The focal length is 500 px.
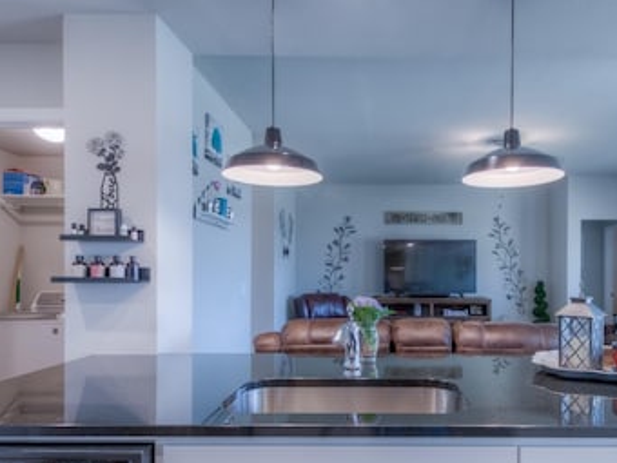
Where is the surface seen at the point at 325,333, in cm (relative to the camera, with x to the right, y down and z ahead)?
(15, 76, 366)

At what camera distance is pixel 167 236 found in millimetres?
2515

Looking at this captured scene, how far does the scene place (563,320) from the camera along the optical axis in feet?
5.12

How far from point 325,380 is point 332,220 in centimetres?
598

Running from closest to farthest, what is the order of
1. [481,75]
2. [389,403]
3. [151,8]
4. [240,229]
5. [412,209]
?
[389,403]
[151,8]
[481,75]
[240,229]
[412,209]

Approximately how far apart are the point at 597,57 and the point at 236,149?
2.86 meters

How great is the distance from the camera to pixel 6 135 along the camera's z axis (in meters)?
4.14

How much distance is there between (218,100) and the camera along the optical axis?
12.7 ft

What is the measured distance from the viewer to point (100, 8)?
2.41m

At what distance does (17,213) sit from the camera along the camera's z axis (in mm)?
4728

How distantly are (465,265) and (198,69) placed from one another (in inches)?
195

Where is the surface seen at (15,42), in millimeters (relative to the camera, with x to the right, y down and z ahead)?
(-1446, -936, 2812)

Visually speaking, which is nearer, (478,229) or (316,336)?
(316,336)

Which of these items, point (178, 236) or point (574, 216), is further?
point (574, 216)

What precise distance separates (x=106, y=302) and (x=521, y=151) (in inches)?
77.2

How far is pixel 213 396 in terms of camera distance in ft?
4.50

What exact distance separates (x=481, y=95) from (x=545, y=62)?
0.69m

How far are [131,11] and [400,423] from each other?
2180 millimetres

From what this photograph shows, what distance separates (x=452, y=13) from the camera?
2169mm

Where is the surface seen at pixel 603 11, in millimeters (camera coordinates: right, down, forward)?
(1285, -950, 2066)

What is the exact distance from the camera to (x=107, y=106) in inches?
96.1

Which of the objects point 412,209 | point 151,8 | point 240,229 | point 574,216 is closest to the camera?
point 151,8

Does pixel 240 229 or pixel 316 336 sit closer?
pixel 316 336
